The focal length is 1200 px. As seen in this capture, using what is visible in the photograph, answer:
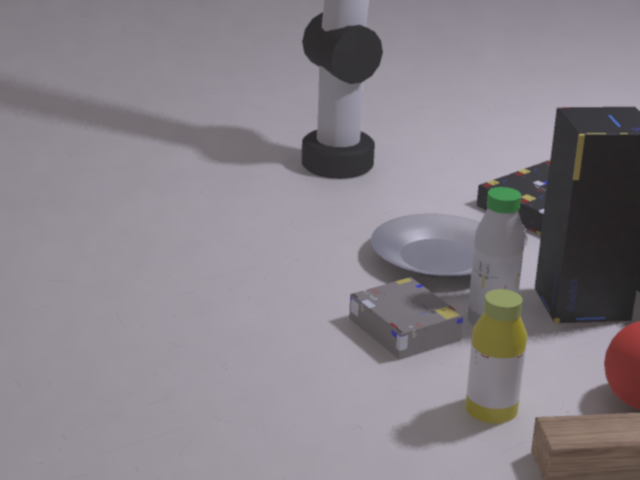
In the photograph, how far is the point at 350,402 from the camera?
1.022 metres

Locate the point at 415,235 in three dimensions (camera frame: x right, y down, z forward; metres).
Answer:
(0.103, -0.005, 1.299)

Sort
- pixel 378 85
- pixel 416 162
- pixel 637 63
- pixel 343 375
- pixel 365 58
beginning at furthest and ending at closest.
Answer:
pixel 637 63 > pixel 378 85 > pixel 416 162 > pixel 365 58 > pixel 343 375

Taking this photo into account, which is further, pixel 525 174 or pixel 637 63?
pixel 637 63

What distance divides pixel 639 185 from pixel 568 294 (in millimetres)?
123

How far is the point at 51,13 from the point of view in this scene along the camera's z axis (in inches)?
80.45

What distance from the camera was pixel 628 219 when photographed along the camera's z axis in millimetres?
1109

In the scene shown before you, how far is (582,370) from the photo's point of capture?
1078 millimetres

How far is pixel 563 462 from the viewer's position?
91.6 cm

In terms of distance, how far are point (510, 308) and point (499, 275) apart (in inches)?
5.92

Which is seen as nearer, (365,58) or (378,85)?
(365,58)

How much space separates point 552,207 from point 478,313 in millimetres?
124

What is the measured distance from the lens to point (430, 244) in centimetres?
128.7

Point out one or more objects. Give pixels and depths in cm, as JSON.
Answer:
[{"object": "bottle", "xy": [496, 249], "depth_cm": 109.8}]

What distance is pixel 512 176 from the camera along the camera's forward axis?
1.400 m

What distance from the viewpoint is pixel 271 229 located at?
1318mm

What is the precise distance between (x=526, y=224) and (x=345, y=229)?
7.94 inches

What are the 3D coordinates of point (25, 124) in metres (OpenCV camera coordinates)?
(-0.386, -0.152, 1.578)
